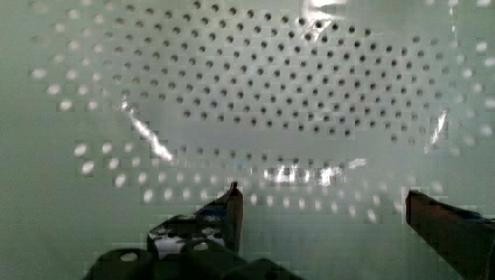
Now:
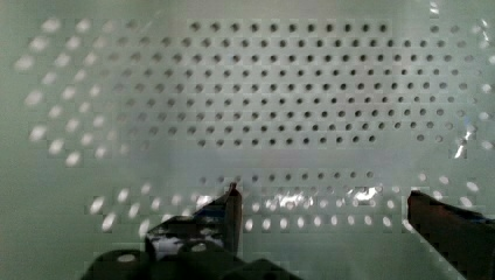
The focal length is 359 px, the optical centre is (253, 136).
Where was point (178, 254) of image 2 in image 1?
on the gripper
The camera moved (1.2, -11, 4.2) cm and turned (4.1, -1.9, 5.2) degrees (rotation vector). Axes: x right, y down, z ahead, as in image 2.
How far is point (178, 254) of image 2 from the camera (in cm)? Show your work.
Match in image 1: it moves with the camera, so can't triangulate
Estimated depth ≈ 10.4 cm
